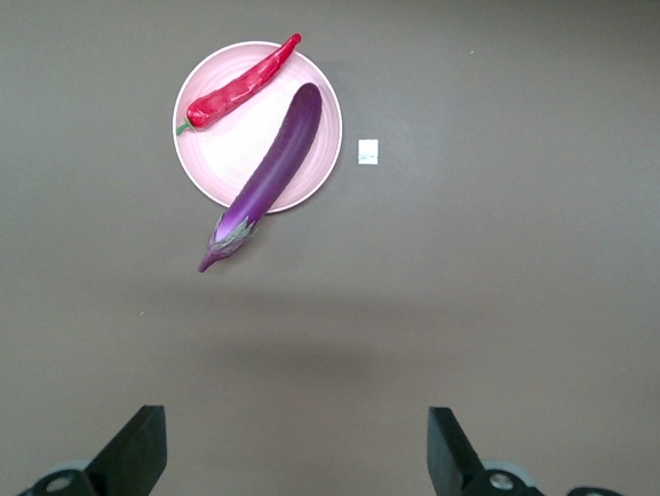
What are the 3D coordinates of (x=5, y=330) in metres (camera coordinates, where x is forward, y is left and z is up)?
(0.557, 0.415, -0.105)

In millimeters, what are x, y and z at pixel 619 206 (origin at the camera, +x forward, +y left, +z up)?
(560, -367, 52)

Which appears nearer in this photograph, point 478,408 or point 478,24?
point 478,24

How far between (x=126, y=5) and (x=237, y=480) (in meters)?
0.613

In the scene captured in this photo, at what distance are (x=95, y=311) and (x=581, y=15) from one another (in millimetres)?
706

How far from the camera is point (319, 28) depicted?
0.536 meters

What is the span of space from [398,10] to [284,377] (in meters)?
0.476

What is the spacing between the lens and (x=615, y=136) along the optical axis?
0.553m

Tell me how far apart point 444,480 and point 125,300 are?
0.519 m

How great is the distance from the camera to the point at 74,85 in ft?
1.749

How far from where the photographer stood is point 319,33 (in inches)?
21.11

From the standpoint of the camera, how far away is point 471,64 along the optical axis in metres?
0.542

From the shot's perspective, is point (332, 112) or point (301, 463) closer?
point (332, 112)

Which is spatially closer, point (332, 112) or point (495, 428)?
point (332, 112)

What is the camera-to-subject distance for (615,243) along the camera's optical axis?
564mm

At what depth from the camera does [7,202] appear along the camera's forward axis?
543 mm

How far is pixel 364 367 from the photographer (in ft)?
1.871

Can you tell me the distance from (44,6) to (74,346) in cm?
41.7

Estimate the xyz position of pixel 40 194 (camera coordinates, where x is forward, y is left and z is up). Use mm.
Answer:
(543, 360, 67)

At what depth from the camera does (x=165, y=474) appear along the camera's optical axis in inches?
22.72

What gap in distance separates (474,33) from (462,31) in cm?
1.4
